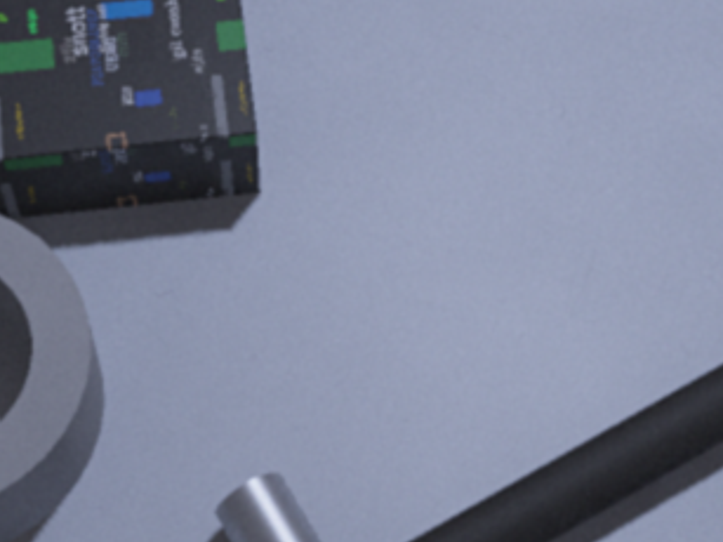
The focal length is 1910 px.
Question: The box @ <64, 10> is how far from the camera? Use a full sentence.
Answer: The z-distance from the camera to the box @ <64, 10> is 71.1 centimetres.

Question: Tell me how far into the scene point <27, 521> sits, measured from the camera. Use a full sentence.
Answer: From the look of it, point <27, 521> is 66.7 centimetres from the camera.

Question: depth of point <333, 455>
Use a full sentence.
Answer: Point <333, 455> is at a depth of 68.8 centimetres.

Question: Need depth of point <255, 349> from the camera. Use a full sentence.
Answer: The distance between the lens and point <255, 349> is 70.5 centimetres.

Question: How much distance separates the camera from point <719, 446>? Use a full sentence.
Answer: Seen from the camera, point <719, 446> lies at a depth of 69.3 centimetres.

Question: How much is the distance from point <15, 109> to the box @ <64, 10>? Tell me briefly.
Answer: Straight-line distance, point <15, 109> to the box @ <64, 10>: 4.5 centimetres.

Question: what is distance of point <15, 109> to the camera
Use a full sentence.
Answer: From where the picture was taken, point <15, 109> is about 69.2 centimetres away.

